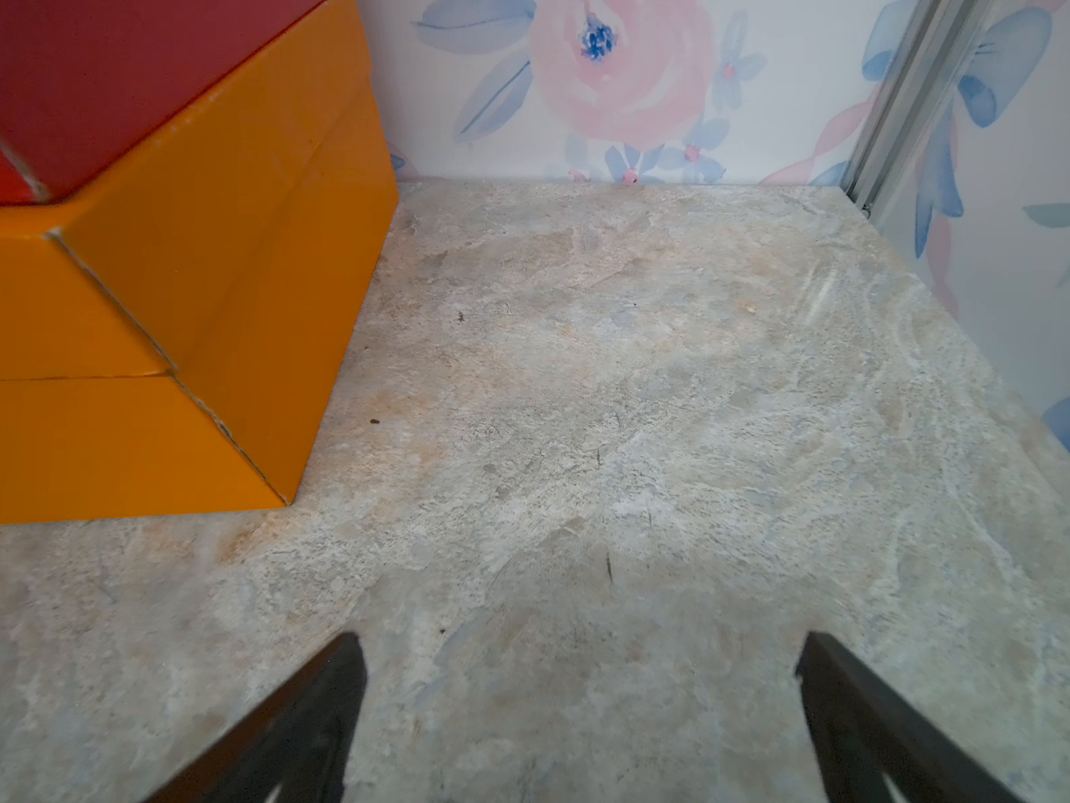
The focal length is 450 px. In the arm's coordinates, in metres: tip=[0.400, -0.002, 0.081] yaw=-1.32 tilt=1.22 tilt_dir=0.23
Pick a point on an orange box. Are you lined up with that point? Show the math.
Orange box: pixel (174, 294)
Going straight down, the gripper lands at: (587, 724)
Gap right in the image ≈ -0.121 m
Gap up in the image ≈ 0.080 m
Image right, in the arm's axes = (cos(yaw), sin(yaw)) = (cos(-1.32), sin(-1.32)) = (0.248, -0.969)
Image up, in the arm's axes = (-sin(yaw), cos(yaw)) = (0.969, 0.248)
Move = gap right * image right + gap up * image up = -0.121 * (0.248, -0.969) + 0.080 * (0.969, 0.248) = (0.048, 0.137) m
Target = tip + move = (0.400, -0.002) + (0.048, 0.137) = (0.448, 0.135) m
Length of the move = sqrt(0.048^2 + 0.137^2) = 0.145 m
Lined up (within 0.02 m)? 0.145 >= 0.02, so no
